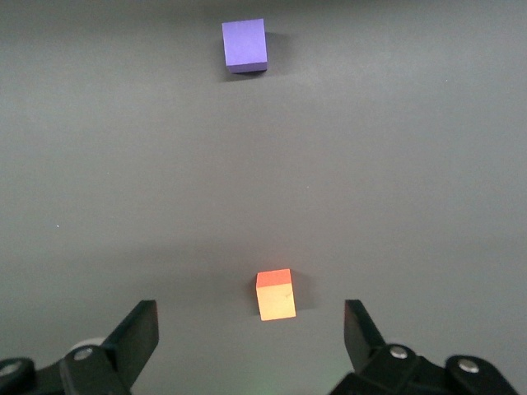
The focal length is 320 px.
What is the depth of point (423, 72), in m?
0.524
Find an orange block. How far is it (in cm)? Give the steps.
Pixel: (273, 284)
Endpoints: (272, 270), (278, 318)
Apparent size = sqrt((278 - 272)**2 + (318 - 270)**2) = 48 px
Actual size ~ 8.4 cm
Distance from the camera = focal length * actual size / apparent size = 320 * 8.4 / 48 = 56.0 cm
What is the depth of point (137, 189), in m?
0.569
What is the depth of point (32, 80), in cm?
53.6
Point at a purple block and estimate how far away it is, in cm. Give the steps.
Pixel: (244, 36)
Endpoints: (224, 48), (265, 44)
Apparent size = sqrt((265 - 224)**2 + (48 - 44)**2) = 41 px
Actual size ~ 6.1 cm
Distance from the camera = focal length * actual size / apparent size = 320 * 6.1 / 41 = 47.6 cm
